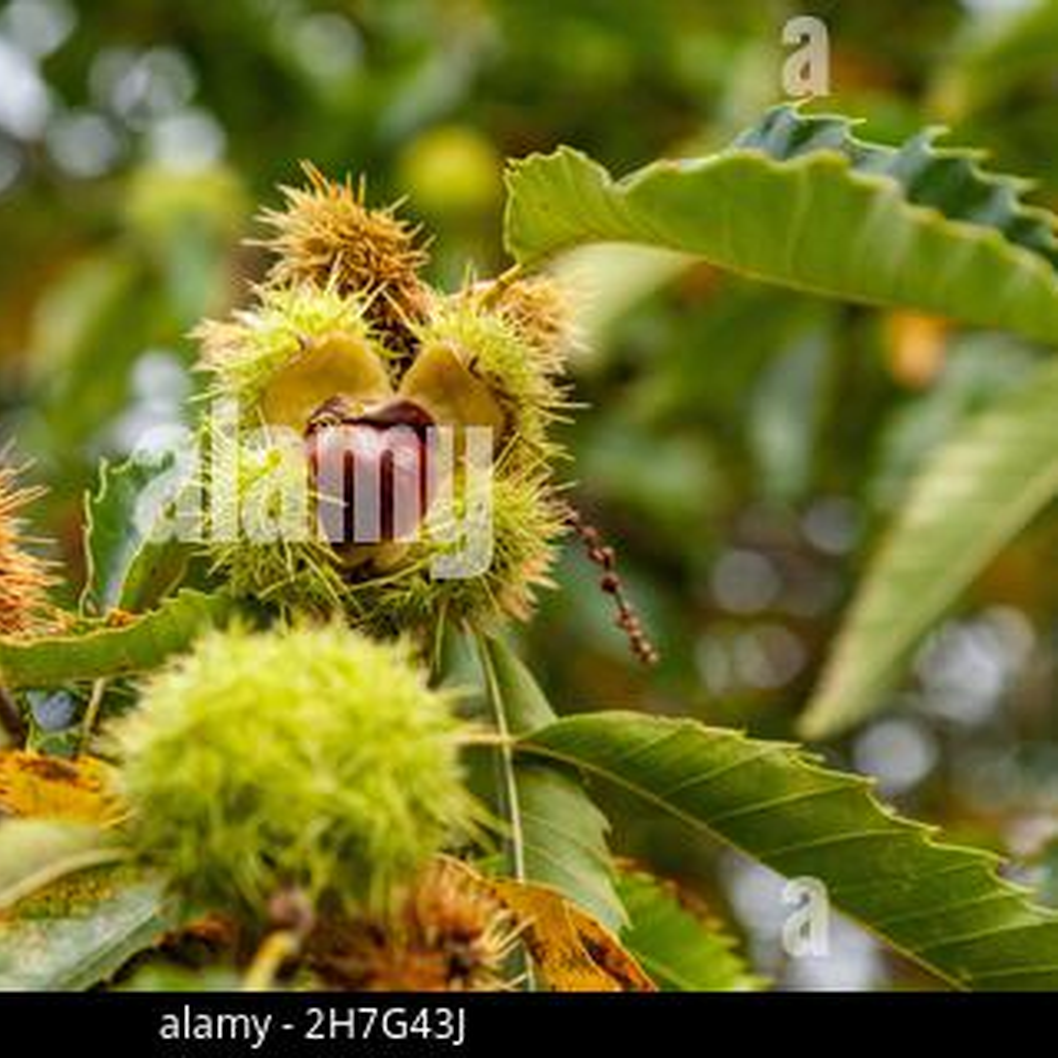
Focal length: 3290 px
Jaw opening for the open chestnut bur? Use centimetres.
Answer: 7.2 centimeters
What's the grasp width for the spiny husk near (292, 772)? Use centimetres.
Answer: 5.7 centimeters
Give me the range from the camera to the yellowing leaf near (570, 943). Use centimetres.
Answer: 60.9 centimeters
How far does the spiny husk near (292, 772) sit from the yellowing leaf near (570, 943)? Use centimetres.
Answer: 8.7 centimeters
